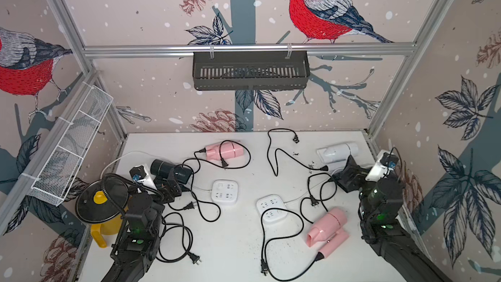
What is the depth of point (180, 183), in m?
1.028
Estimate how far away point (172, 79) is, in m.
1.073
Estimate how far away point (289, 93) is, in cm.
112.4
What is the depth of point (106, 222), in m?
0.816
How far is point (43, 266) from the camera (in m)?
0.771
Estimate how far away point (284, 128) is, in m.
1.256
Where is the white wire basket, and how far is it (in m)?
(52, 184), 0.732 m
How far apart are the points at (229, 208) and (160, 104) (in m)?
0.553
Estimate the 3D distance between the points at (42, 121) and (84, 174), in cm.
26.5
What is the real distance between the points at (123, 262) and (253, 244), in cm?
45.8
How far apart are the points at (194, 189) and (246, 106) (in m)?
0.439
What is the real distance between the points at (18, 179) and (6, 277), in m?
0.247
